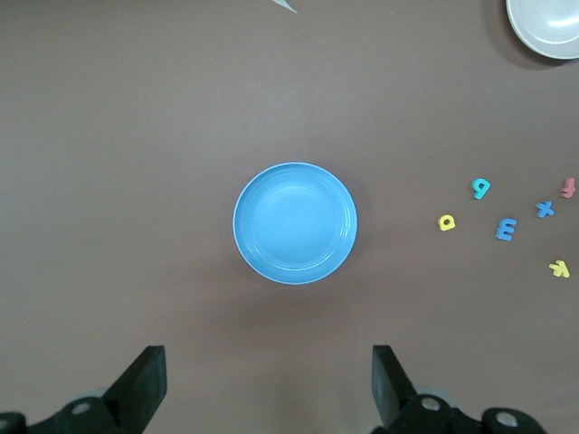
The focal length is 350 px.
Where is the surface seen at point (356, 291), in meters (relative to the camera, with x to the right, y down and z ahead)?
(0.111, 0.121, 0.601)

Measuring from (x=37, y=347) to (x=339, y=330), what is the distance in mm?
521

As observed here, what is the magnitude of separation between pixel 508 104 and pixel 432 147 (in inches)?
5.56

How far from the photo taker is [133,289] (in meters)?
0.588

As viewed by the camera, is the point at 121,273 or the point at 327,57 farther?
the point at 121,273

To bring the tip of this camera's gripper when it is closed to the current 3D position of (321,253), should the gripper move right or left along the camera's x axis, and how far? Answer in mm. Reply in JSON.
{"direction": "right", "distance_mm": 59}

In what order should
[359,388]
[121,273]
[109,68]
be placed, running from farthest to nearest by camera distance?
[359,388] → [121,273] → [109,68]

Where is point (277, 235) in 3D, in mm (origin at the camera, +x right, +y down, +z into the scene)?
(-25, 24, 576)

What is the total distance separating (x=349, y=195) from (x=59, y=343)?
21.74 inches

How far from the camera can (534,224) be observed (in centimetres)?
59.5

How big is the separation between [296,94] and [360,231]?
246 millimetres

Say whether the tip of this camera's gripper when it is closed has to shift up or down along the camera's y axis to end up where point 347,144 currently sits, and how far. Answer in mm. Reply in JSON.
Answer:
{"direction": "up", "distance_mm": 186}

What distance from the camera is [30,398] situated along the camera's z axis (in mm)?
608

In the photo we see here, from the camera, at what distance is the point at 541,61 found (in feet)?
1.835

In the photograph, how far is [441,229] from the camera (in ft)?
1.934

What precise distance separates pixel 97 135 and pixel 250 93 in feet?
0.823

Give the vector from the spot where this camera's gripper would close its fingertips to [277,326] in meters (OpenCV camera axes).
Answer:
(-0.016, 0.121, 0.441)

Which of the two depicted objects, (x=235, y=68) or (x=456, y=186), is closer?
(x=235, y=68)

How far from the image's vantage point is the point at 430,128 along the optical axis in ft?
1.859

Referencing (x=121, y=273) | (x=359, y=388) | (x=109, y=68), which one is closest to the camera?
(x=109, y=68)

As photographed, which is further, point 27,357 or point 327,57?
point 27,357

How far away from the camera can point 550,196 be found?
1.932ft

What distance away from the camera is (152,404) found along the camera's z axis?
13.4 centimetres

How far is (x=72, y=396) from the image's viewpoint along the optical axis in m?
0.609

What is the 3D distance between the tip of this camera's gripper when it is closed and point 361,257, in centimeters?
44.7

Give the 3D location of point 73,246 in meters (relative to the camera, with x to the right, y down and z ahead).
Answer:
(-0.361, 0.042, 0.575)

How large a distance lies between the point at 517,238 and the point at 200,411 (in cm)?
63.3
